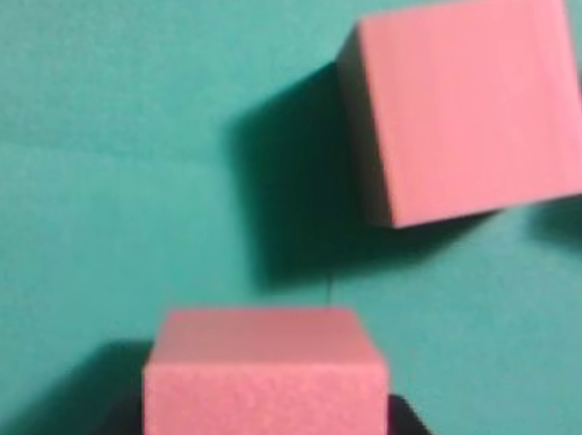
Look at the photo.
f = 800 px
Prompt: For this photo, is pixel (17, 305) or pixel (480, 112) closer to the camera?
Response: pixel (480, 112)

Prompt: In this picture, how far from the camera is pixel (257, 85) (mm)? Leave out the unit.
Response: 152

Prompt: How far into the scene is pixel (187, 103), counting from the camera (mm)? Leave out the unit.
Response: 152

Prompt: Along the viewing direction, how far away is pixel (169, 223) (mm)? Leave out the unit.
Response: 152

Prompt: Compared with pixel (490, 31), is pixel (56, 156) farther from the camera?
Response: yep

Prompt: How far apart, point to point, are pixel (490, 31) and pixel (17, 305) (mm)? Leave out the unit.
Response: 98

